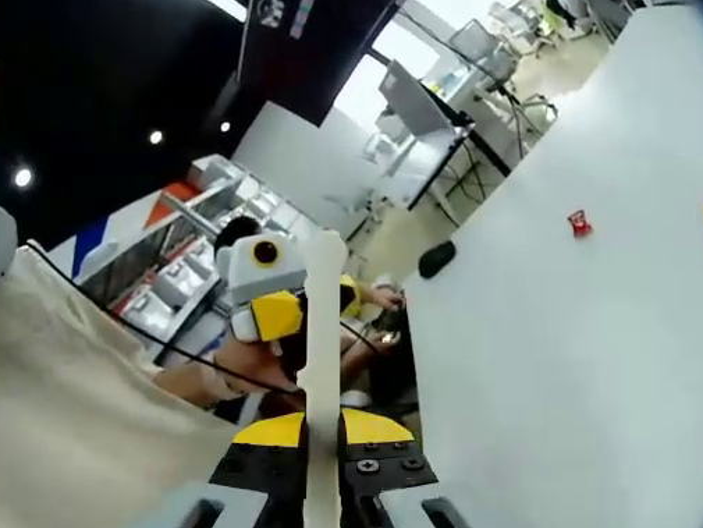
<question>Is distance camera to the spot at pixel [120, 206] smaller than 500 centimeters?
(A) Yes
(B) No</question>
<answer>(A)</answer>
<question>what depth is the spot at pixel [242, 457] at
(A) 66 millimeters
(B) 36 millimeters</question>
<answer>(A)</answer>
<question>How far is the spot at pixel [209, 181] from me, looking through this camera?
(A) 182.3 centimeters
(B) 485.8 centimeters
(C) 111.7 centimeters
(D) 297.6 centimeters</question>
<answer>(D)</answer>
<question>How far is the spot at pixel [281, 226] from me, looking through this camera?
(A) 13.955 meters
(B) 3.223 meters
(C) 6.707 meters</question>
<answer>(B)</answer>
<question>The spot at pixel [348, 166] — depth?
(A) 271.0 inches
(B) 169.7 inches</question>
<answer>(B)</answer>
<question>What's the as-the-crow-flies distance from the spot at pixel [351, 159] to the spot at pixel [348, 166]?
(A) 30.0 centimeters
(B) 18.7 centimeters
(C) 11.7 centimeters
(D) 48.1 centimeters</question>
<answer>(C)</answer>
